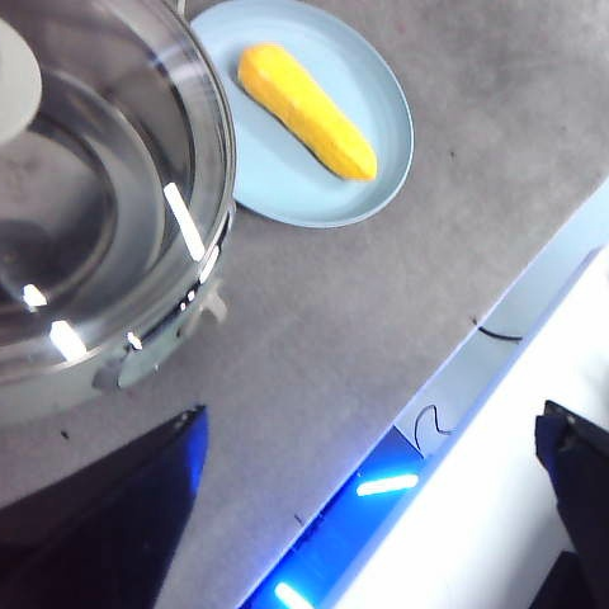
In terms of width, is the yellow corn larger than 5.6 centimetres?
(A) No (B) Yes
(A) No
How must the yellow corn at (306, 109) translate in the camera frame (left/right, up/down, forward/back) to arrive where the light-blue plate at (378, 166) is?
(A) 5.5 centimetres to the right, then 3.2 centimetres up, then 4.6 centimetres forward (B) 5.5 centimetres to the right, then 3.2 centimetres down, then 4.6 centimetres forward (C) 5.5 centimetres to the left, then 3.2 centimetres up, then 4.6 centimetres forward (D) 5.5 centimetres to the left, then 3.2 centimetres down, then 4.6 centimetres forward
(B) 5.5 centimetres to the right, then 3.2 centimetres down, then 4.6 centimetres forward
